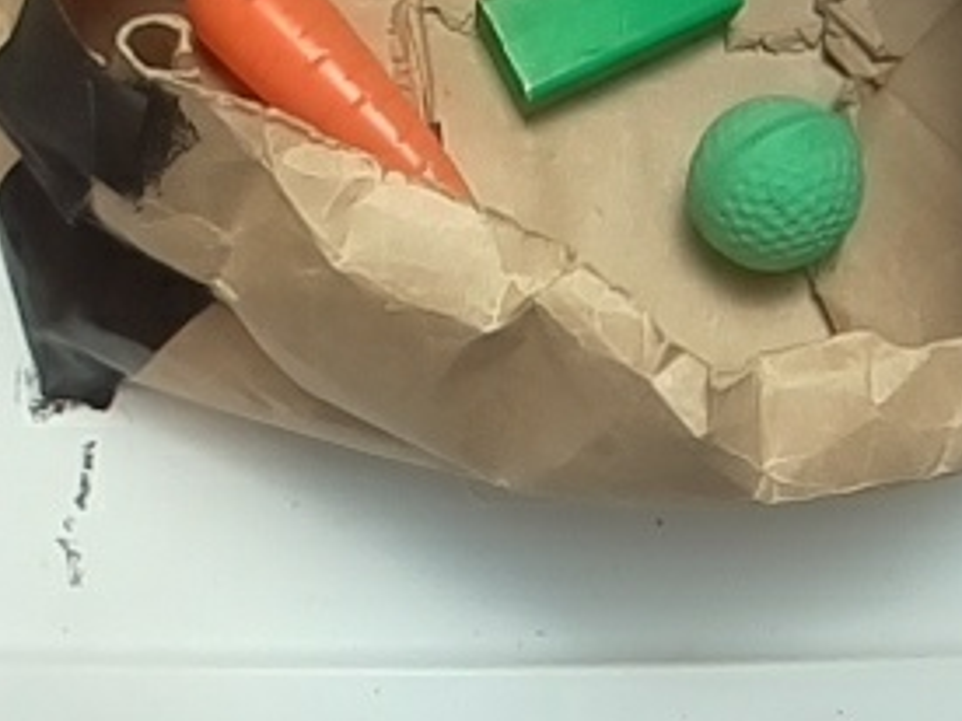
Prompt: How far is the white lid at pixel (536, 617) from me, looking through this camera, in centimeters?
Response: 28 centimeters

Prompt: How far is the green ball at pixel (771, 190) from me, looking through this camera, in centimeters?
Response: 26 centimeters

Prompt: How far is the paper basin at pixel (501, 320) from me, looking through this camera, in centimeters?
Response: 18 centimeters

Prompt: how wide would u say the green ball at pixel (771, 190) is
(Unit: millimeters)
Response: 39 millimeters

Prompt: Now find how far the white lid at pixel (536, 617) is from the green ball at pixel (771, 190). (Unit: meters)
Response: 0.11 meters

